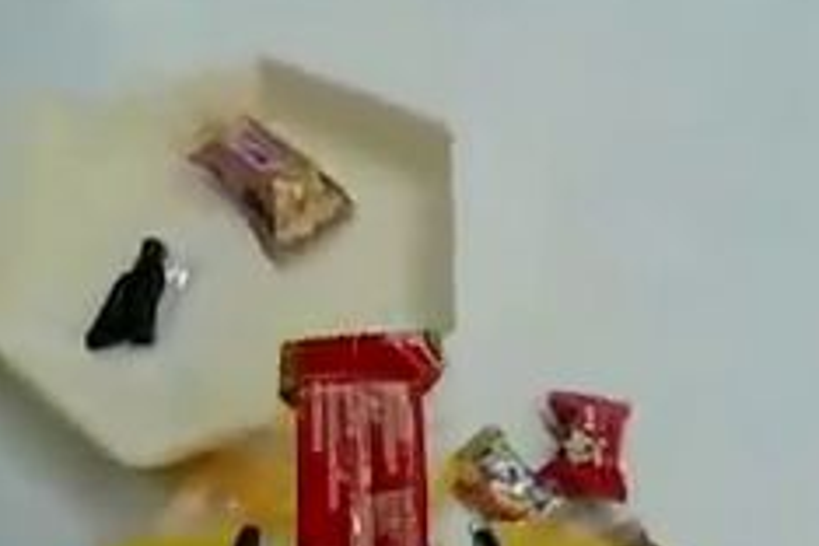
<question>When the purple-and-orange wrapped snack is moved to the cream hexagonal tray at (47, 306), is the motion up or down in the image?</question>
<answer>down</answer>
<question>camera fixed. does the cream hexagonal tray at (47, 306) move left or right to get centred horizontally?</question>
<answer>right</answer>
<question>Which way, left or right, should the cream hexagonal tray at (47, 306) be dragged across the image to reach the purple-and-orange wrapped snack?</question>
<answer>right</answer>
